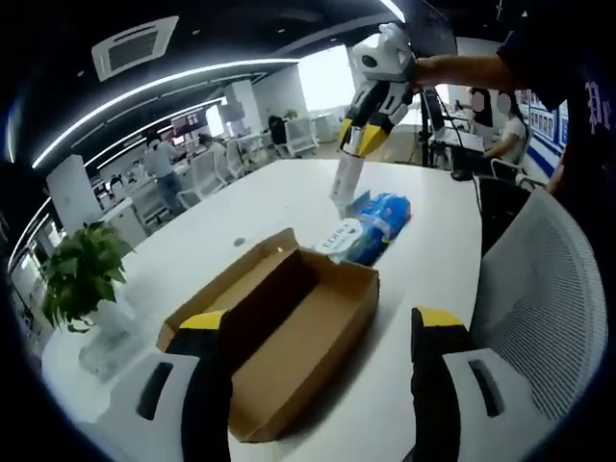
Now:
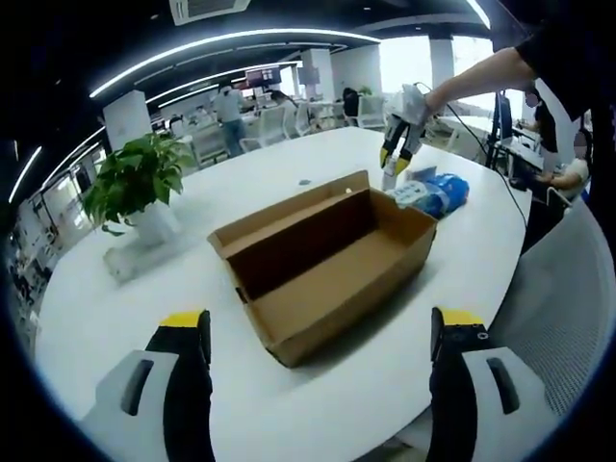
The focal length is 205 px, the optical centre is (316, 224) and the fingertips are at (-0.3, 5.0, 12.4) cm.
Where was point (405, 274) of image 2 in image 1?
[360, 327]
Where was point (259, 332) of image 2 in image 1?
[236, 426]
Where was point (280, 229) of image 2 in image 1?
[226, 310]
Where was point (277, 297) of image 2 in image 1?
[244, 380]
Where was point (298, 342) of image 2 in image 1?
[278, 418]
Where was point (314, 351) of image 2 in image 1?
[290, 424]
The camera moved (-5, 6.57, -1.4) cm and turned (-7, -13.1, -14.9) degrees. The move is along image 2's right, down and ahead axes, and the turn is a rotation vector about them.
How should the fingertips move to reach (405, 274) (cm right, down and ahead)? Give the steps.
In image 1: (360, 327)
Lens distortion: too large to triangulate
Depth by eye ~ 27.7 cm
Right of the camera ~ 13.2 cm
Down from the camera ~ 7.4 cm
From the fingertips = (right, down, depth) - fingertips = (13.2, 7.4, 27.7) - (-0.3, 5.0, 12.4) = (13.5, 2.4, 15.3) cm
Between the fingers? no
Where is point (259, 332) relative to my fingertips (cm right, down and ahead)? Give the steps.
In image 1: (236, 426)
Lens distortion: too large to triangulate
Depth by eye ~ 18.3 cm
Right of the camera ~ -5.8 cm
Down from the camera ~ 11.1 cm
From the fingertips = (right, down, depth) - fingertips = (-5.8, 11.1, 18.3) - (-0.3, 5.0, 12.4) = (-5.5, 6.1, 5.9) cm
Between the fingers? no
